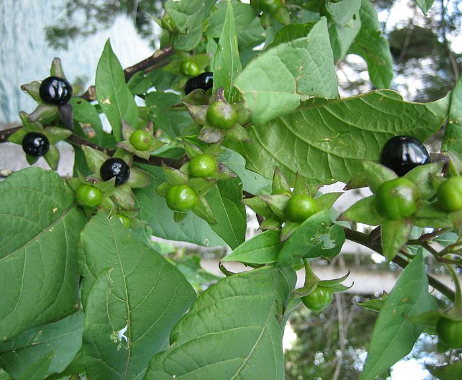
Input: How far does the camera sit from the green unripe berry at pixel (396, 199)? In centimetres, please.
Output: Looks like 20.0 centimetres.
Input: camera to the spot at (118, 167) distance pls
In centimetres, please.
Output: Its depth is about 27.3 centimetres.
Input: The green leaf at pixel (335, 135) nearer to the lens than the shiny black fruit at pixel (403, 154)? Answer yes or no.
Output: No
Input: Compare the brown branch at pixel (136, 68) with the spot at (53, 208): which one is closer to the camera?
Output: The spot at (53, 208) is closer to the camera.
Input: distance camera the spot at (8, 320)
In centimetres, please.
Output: I'd say 24.4 centimetres.
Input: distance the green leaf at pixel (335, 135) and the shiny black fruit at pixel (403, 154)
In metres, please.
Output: Close to 0.038 metres.
